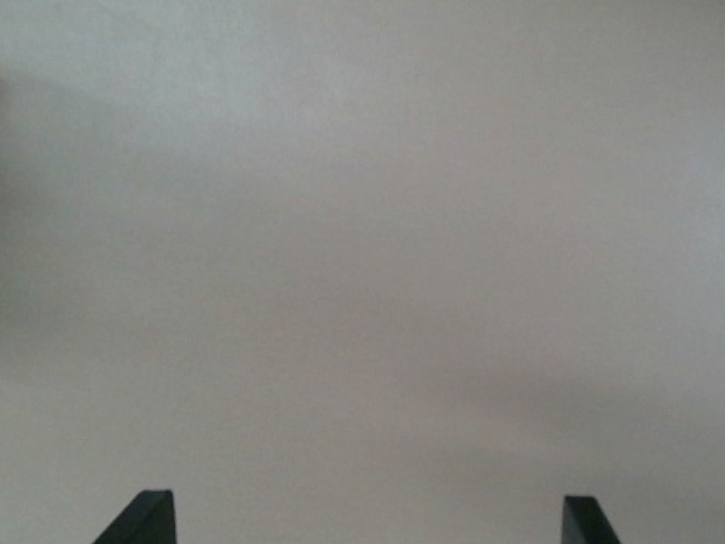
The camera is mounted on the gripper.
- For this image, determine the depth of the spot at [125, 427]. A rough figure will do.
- 580 mm
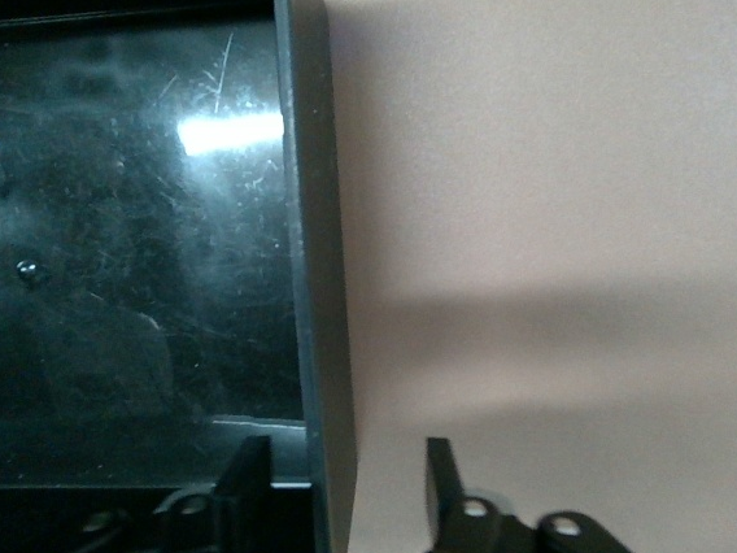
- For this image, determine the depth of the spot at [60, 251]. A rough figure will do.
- 236 mm
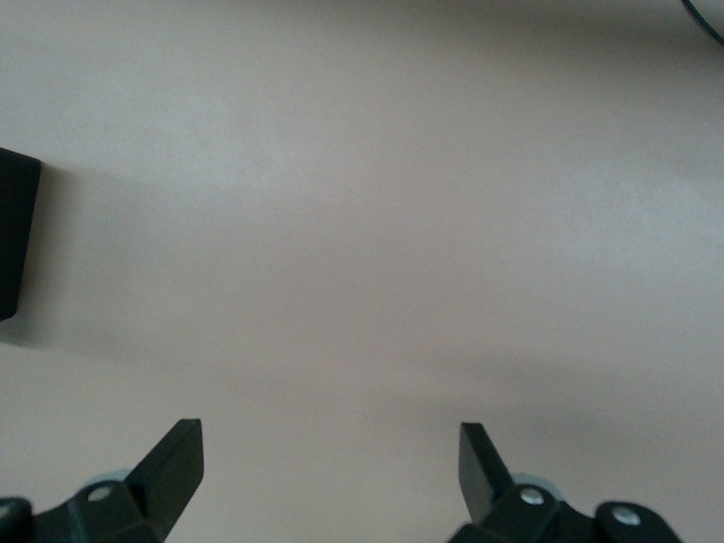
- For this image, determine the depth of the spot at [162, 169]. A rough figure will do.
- 580 mm
